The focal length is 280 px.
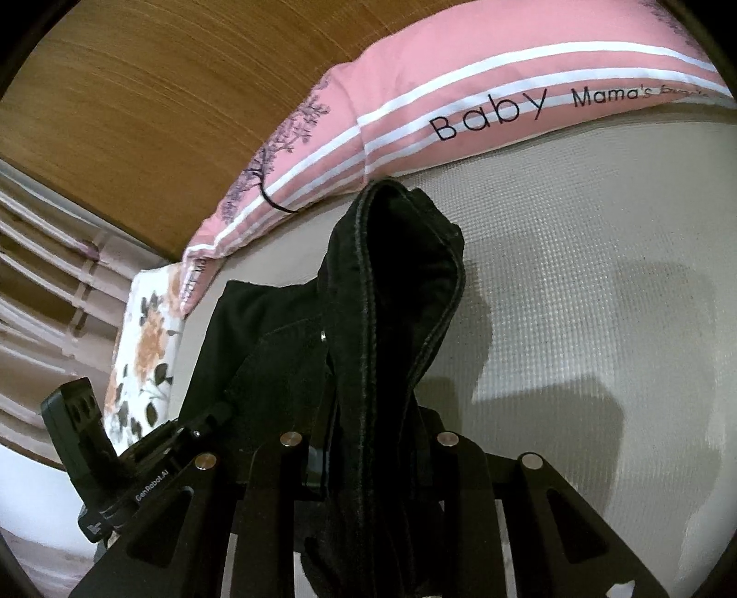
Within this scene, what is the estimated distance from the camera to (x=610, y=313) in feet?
0.354

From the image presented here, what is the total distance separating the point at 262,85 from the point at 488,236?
15.65 inches

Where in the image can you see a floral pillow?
(148, 350)

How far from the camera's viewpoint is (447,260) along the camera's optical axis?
4.03 inches

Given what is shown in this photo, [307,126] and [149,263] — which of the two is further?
[149,263]

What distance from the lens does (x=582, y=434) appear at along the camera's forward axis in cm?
9.9

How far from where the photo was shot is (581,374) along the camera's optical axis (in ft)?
0.362

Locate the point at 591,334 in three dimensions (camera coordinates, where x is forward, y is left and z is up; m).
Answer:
(0.113, -0.116, -0.012)

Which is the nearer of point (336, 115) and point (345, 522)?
point (345, 522)

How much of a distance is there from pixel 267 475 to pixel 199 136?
0.580 metres

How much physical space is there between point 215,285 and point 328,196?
1.021 ft

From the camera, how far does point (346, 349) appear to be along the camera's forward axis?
0.091 meters

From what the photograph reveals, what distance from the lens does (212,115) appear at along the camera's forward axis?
350 millimetres

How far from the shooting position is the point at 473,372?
150 mm

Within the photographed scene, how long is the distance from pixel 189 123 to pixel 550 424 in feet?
2.070

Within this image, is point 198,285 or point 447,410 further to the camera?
point 198,285

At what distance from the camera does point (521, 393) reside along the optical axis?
128 millimetres

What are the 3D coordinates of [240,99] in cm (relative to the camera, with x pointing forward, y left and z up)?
(32.6, 20.2, 34.0)
